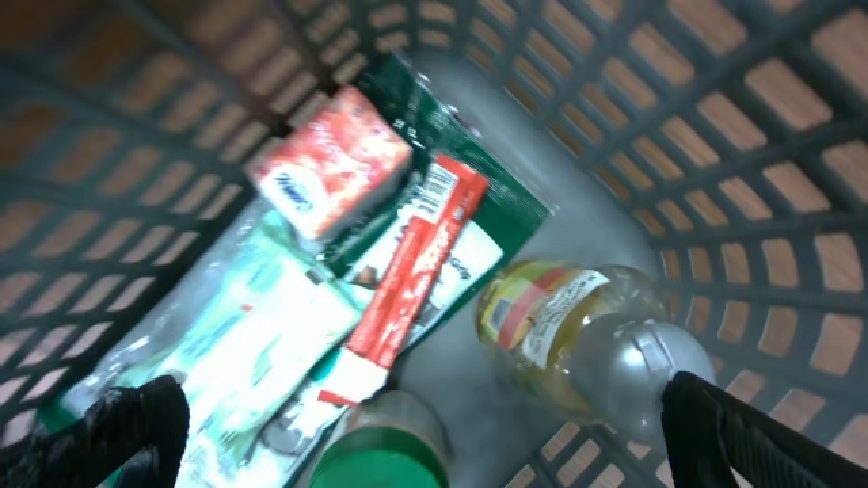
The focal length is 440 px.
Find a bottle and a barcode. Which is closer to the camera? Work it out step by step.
Bottle: pixel (577, 368), depth ≈ 13.5 cm
Barcode: pixel (441, 182), depth ≈ 24.9 cm
Depths: 13.5 < 24.9
Closer: bottle
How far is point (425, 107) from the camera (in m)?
0.263
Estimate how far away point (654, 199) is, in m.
0.228
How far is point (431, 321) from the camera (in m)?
0.257
